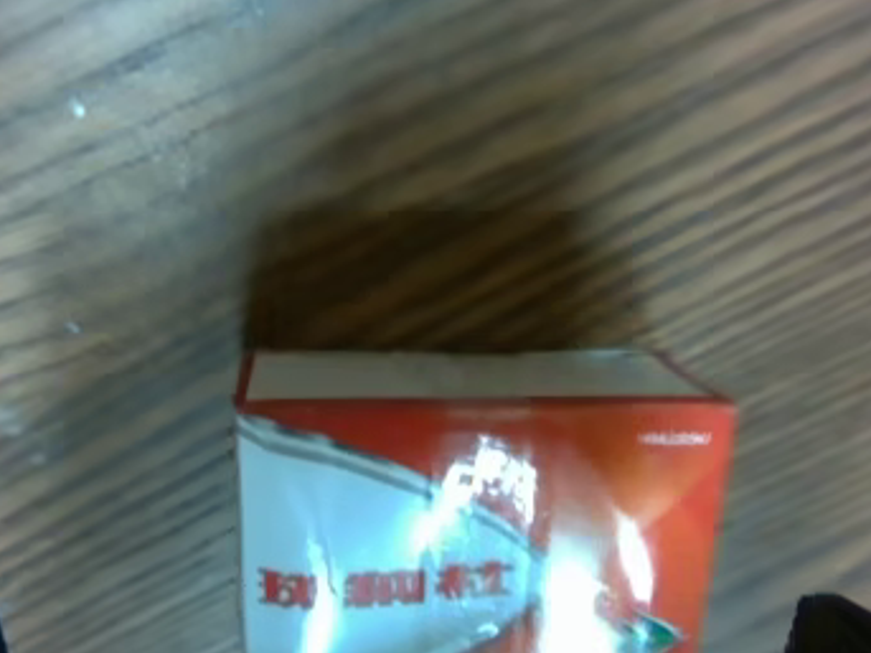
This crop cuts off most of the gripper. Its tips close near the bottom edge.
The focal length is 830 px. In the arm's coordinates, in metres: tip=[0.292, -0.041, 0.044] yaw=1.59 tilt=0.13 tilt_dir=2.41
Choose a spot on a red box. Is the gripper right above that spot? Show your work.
Red box: pixel (465, 598)
Going straight down, the gripper lands at: (373, 587)
Gap right in the image ~ 0.012 m
Gap up in the image ~ -0.002 m
Image right, in the arm's axes = (cos(yaw), sin(yaw)) = (cos(1.59), sin(1.59)) = (-0.019, 1.000)
Image up, in the arm's axes = (-sin(yaw), cos(yaw)) = (-1.000, -0.019)
Move = gap right * image right + gap up * image up = 0.012 * (-0.019, 1.000) + (-0.002) * (-1.000, -0.019) = (0.002, 0.012) m
Goal = tip + move = (0.292, -0.041) + (0.002, 0.012) = (0.294, -0.029) m
Distance to move = sqrt(0.002**2 + 0.012**2) = 0.012 m
Lined up (within 0.02 m)? 0.012 < 0.02, so yes
